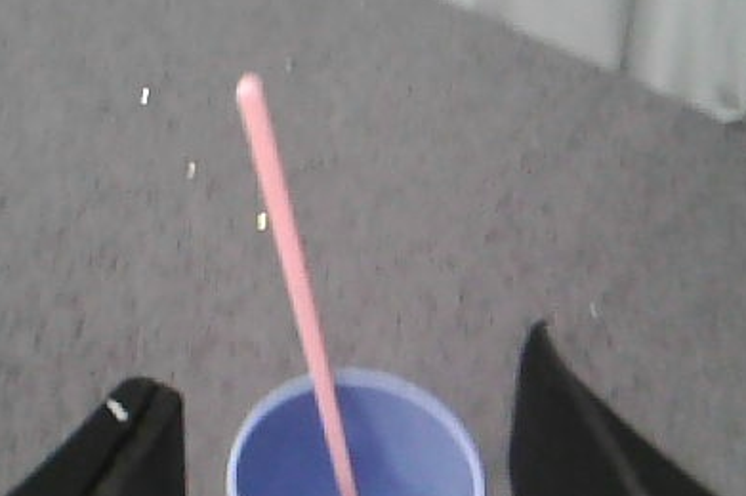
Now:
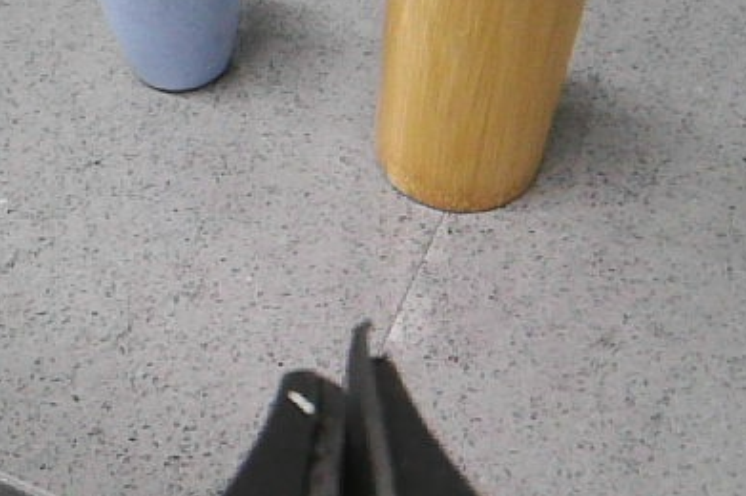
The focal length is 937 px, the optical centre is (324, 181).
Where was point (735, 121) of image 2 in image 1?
out of view
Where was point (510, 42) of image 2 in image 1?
out of view
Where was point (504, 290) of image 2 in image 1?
out of view
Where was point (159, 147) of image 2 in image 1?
out of view
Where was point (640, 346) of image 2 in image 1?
out of view
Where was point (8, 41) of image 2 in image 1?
out of view
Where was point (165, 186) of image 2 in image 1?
out of view
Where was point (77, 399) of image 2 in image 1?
out of view
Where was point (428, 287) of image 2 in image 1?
out of view
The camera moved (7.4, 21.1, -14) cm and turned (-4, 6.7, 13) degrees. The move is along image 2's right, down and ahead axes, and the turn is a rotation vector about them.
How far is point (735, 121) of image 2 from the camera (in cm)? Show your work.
Same point in image 1: out of view, so can't triangulate
Depth ~ 47.5 cm
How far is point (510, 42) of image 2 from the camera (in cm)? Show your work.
Same point in image 1: out of view, so can't triangulate
Depth ~ 35.9 cm
